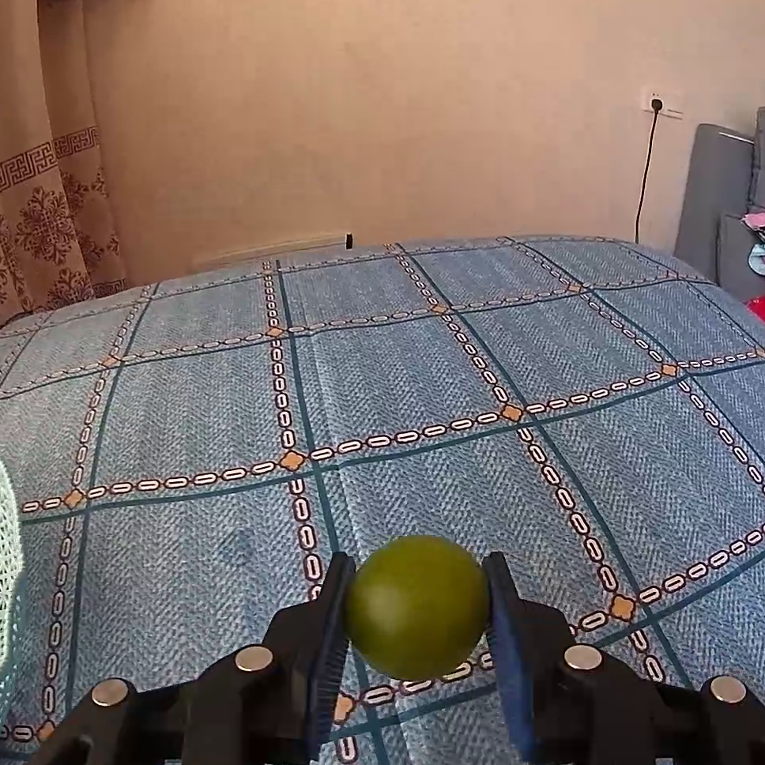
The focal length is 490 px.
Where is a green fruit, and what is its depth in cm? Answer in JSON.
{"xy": [417, 604], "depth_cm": 9.9}
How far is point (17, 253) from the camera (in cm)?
54.8
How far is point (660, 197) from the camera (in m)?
1.30
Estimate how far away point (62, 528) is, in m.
0.21
